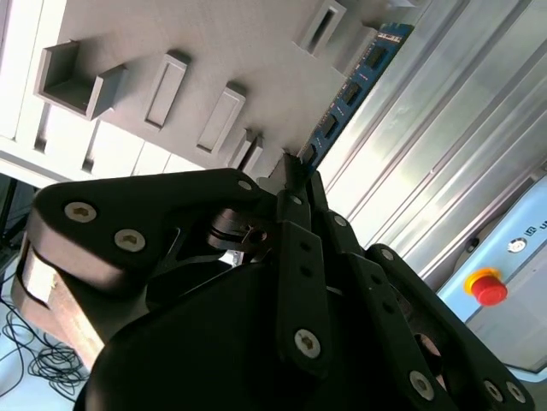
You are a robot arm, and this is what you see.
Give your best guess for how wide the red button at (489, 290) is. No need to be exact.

28 mm

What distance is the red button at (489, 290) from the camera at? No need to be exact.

317 mm

